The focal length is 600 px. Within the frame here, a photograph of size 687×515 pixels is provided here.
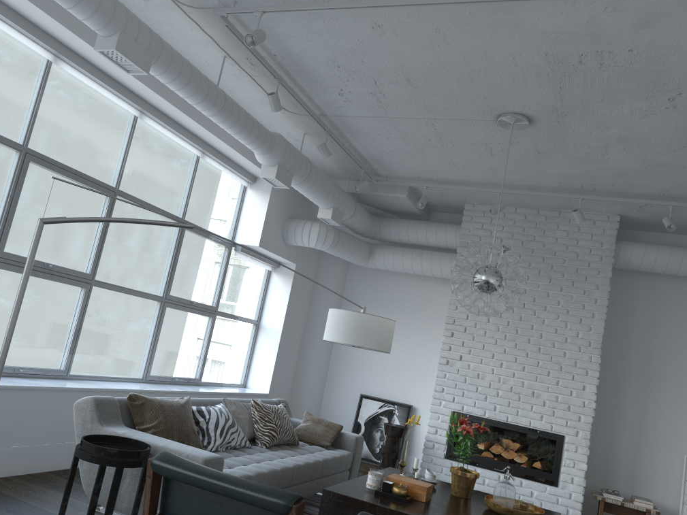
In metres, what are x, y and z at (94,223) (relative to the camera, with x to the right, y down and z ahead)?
(-8.61, -1.18, 20.89)

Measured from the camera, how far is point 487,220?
6913 millimetres

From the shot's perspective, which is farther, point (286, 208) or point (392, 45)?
point (286, 208)

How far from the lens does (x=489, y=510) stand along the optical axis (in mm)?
3923

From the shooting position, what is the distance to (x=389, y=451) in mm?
6442

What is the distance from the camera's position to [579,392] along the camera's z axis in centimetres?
618

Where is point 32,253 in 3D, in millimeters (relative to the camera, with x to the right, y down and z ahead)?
(-1411, -18, 2742)

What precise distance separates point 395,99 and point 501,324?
9.92ft

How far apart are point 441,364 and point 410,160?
233cm

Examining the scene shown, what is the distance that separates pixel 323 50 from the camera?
419 centimetres

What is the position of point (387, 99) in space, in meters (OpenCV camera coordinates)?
(0.35, -1.25, 4.77)

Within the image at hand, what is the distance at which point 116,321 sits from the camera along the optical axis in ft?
73.9

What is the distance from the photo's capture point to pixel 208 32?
4.28 meters

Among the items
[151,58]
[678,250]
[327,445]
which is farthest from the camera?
[678,250]

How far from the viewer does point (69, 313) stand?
20296 mm

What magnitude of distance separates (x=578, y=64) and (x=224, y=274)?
416cm

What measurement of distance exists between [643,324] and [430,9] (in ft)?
15.6

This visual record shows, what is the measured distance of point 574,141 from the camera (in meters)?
4.85

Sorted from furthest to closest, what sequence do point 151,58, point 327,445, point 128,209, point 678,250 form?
point 128,209, point 678,250, point 327,445, point 151,58

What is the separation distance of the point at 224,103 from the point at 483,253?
219 centimetres

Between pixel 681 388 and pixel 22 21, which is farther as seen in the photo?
pixel 681 388

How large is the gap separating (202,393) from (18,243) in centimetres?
1552

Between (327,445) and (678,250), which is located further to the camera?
(678,250)
